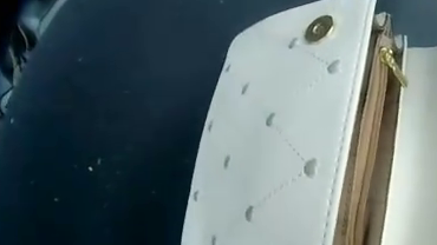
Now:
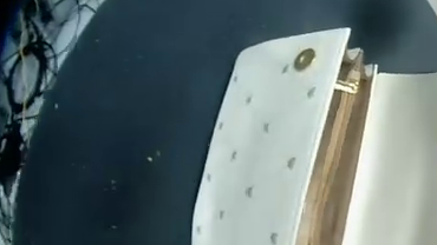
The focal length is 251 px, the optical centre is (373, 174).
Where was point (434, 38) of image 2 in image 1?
out of view
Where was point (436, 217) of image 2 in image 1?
out of view
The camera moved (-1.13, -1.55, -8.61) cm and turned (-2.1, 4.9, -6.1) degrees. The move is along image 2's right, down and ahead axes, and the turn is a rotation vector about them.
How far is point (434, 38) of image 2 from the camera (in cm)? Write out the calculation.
In image 1: out of view, so can't triangulate
Depth by eye ≈ 57.2 cm
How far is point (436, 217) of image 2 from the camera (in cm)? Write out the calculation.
In image 1: out of view, so can't triangulate
Depth by eye ≈ 15.4 cm
